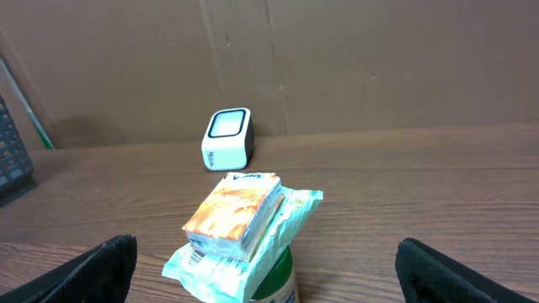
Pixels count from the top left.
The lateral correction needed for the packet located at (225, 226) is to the left.
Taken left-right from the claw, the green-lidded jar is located 0.8 cm to the right.
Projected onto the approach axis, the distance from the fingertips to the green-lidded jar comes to 7.8 cm.
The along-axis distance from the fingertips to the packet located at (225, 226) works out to 8.0 cm.
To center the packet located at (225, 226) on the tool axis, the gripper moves 3.0 cm to the left and 5.7 cm down.
